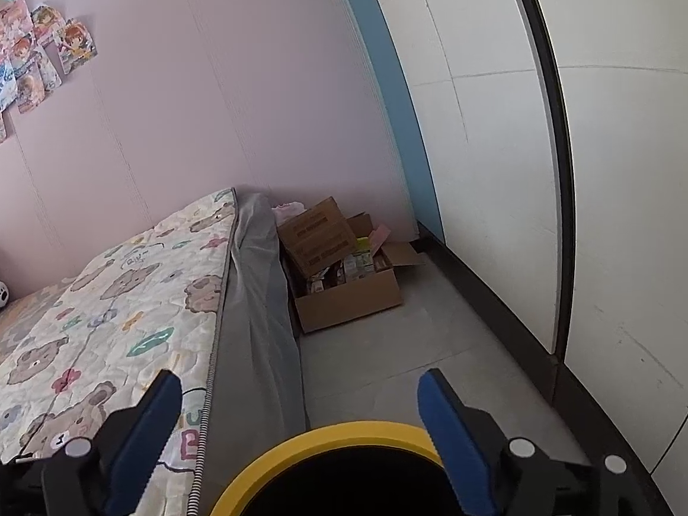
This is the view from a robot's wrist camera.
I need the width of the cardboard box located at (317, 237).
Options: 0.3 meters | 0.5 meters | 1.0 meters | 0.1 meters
0.3 meters
